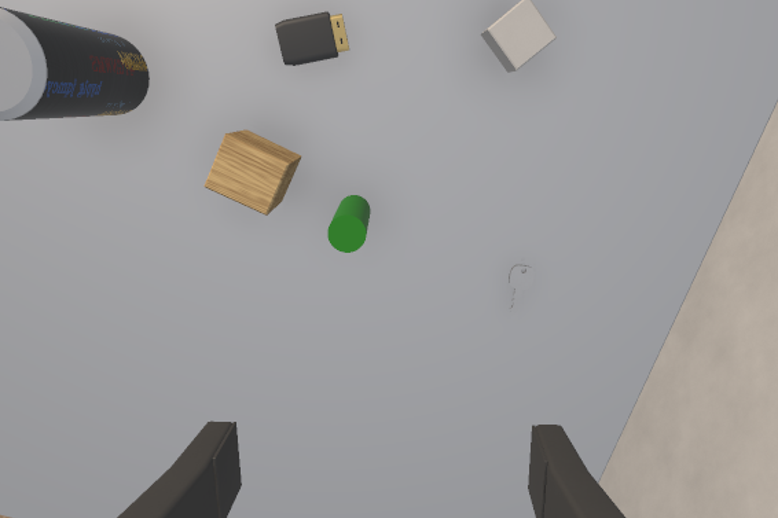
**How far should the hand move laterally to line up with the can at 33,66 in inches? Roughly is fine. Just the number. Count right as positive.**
-7

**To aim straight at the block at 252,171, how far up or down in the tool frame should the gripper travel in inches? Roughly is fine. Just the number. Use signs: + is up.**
2

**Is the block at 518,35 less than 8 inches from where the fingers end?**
No

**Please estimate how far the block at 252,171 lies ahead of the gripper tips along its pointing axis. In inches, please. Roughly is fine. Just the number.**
9

